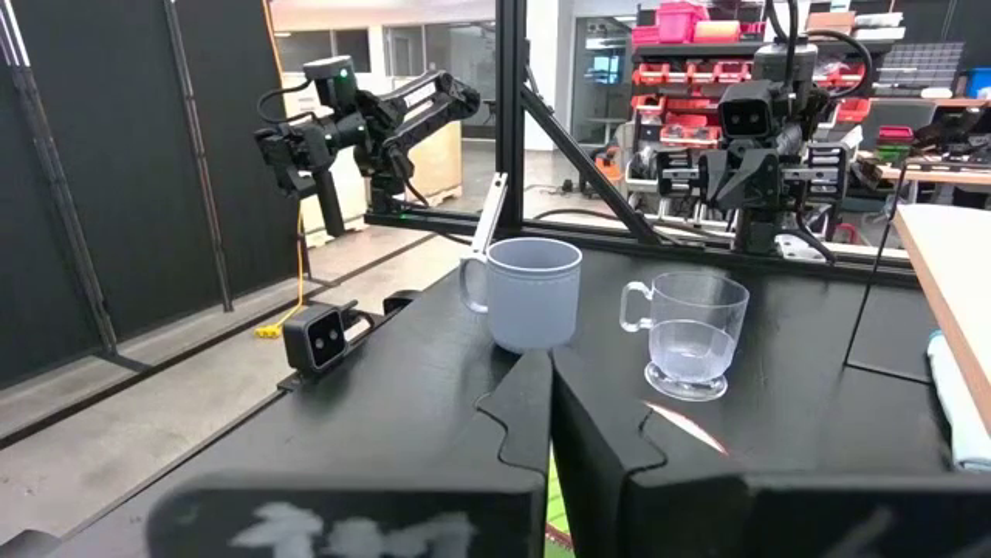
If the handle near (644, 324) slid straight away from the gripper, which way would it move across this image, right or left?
Right
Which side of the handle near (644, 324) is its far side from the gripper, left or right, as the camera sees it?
Right
